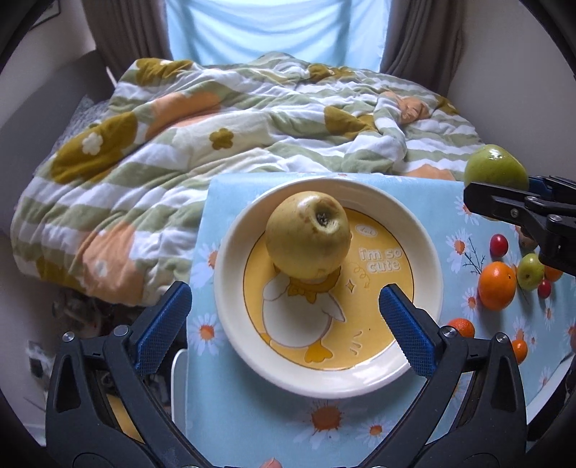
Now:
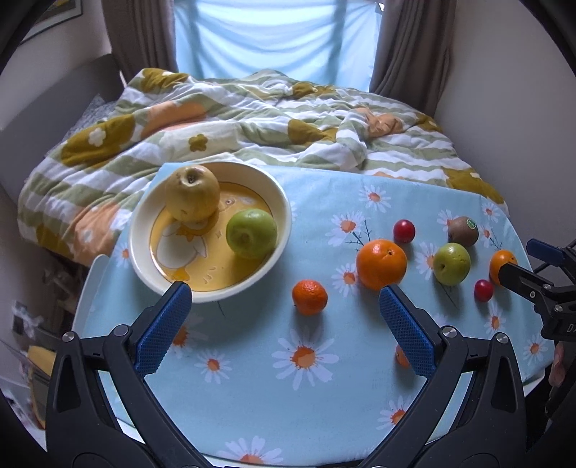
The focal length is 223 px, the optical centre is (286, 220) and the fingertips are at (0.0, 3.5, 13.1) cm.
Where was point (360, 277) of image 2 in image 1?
[482, 300]
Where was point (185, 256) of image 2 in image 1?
[316, 327]
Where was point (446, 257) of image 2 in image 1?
[532, 269]
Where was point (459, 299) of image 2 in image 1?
[531, 300]
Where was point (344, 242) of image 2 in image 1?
[461, 266]
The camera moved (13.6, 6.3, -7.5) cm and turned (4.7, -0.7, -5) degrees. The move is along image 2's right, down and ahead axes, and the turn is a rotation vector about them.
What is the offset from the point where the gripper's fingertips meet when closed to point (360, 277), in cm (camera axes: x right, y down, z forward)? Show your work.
In image 1: (482, 300)
Lens distortion: too large to triangulate
Depth ≈ 22.0 cm
Right of the camera ≈ 7.8 cm
Down from the camera ≈ 6.0 cm
From the fingertips = (right, down, depth) − fingertips = (7.8, 6.0, 22.0) − (0.0, 3.5, 13.1) = (7.8, 2.5, 8.9) cm
Between the fingers? no
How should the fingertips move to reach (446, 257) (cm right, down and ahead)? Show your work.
In image 1: (532, 269)
Lens distortion: too large to triangulate
Depth ≈ 21.3 cm
Right of the camera ≈ 19.2 cm
Down from the camera ≈ 4.5 cm
From the fingertips = (right, down, depth) − fingertips = (19.2, 4.5, 21.3) − (0.0, 3.5, 13.1) = (19.2, 1.0, 8.2) cm
Between the fingers? no
